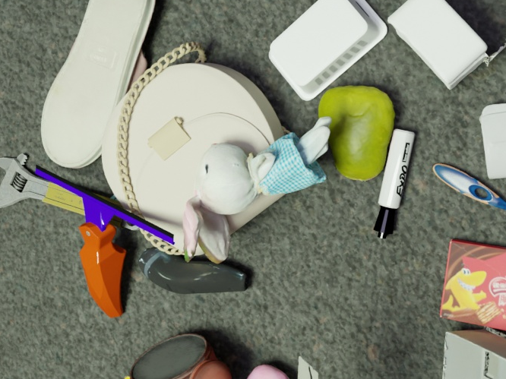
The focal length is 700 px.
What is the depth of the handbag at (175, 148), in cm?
84.5
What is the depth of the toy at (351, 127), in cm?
79.5
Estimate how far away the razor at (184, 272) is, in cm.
87.4
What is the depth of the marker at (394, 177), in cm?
79.6
